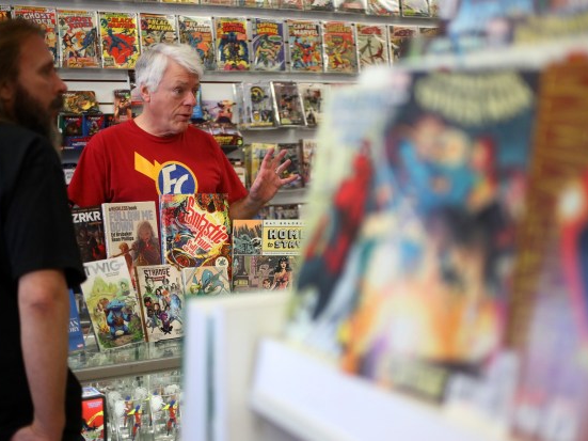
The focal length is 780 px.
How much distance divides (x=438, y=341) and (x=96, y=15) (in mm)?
3787

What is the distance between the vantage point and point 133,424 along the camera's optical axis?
2538 millimetres

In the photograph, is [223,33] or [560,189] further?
[223,33]

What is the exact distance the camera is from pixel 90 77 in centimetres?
417

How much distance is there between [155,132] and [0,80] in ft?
5.35

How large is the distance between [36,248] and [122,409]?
3.74 ft

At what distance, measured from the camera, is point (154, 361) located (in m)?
2.18

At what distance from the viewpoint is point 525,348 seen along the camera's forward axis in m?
0.65

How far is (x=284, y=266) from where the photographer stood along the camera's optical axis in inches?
101

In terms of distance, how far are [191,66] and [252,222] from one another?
1.06m

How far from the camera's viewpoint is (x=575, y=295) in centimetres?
62

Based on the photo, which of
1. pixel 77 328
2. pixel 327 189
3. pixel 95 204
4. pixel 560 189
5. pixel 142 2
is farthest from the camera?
pixel 142 2

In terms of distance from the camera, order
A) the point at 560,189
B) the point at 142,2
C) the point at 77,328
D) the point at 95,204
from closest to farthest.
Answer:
1. the point at 560,189
2. the point at 77,328
3. the point at 95,204
4. the point at 142,2

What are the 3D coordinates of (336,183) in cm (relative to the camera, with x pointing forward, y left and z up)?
(87, -5, 4)

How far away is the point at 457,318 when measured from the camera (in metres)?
0.71

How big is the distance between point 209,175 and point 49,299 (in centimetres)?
182

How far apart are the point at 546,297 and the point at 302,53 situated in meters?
4.18

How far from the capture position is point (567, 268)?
0.63m

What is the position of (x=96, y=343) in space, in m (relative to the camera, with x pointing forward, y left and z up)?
(2.26, 0.57, -0.36)

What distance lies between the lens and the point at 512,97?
69cm

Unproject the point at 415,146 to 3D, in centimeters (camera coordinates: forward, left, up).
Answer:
(77, -12, 7)

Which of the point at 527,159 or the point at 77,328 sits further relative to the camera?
the point at 77,328

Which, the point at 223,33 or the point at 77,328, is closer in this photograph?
the point at 77,328
